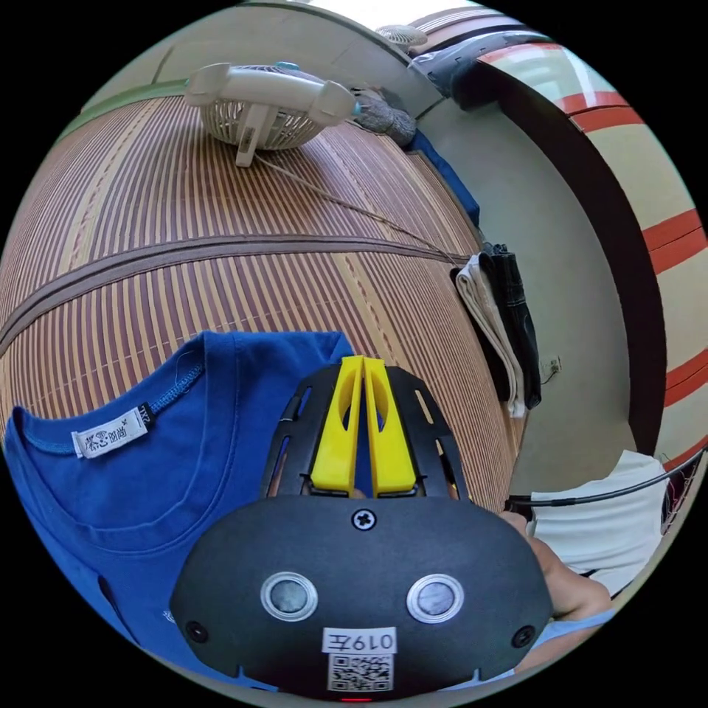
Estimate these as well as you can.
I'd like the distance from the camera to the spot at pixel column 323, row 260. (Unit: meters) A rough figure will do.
Depth: 0.30 meters.
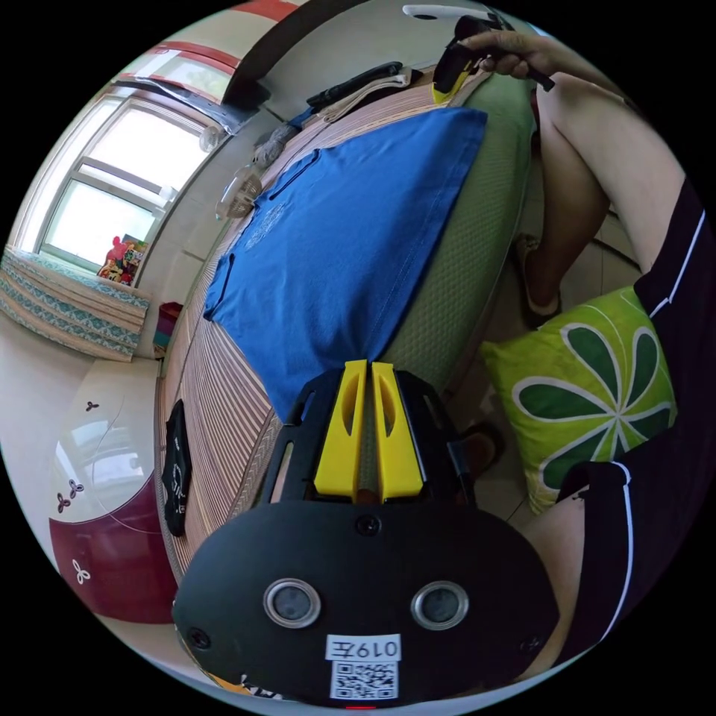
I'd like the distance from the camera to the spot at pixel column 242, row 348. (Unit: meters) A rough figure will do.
Depth: 0.38 meters.
